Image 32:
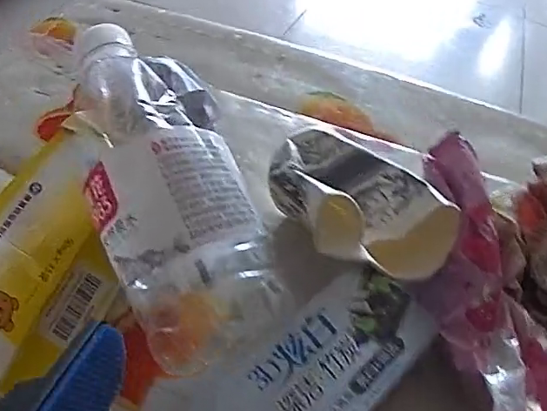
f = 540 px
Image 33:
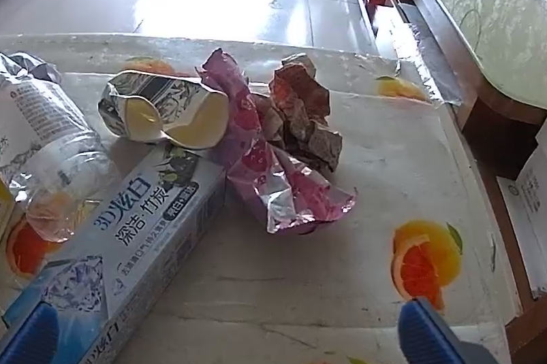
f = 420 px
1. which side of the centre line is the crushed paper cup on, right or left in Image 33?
left
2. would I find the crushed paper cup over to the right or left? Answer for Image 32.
right
